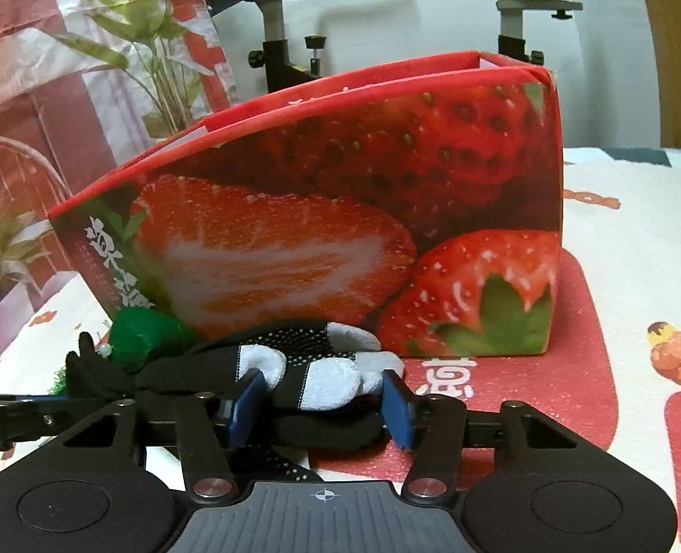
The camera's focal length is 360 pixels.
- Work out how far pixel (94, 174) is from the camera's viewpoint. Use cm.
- 50.5 cm.
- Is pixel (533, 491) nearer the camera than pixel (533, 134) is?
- Yes.
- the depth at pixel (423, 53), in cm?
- 95.2 cm.
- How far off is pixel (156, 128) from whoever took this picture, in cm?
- 61.8 cm.
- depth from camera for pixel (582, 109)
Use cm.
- 85.9 cm.
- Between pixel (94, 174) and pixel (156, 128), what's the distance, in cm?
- 17.4 cm.
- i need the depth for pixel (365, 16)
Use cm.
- 93.7 cm.
